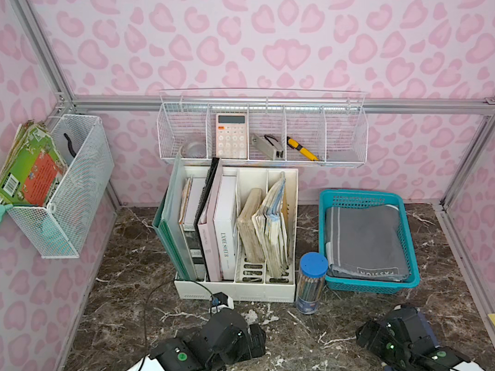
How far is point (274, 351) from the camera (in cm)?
89.3
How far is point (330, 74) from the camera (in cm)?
93.4
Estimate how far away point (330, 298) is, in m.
0.994
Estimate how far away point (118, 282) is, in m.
1.037
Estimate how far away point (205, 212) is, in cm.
78.8
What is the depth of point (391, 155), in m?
1.122
